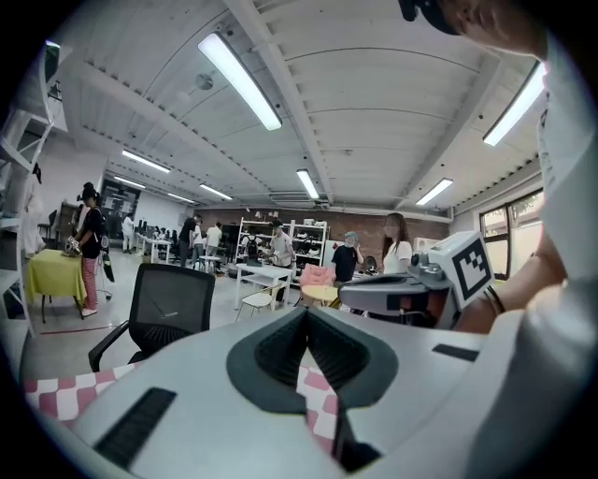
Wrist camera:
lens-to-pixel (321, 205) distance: 4.2 m
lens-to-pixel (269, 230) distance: 4.5 m
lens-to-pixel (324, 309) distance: 0.1 m
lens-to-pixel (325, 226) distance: 3.9 m
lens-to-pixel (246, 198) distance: 4.7 m
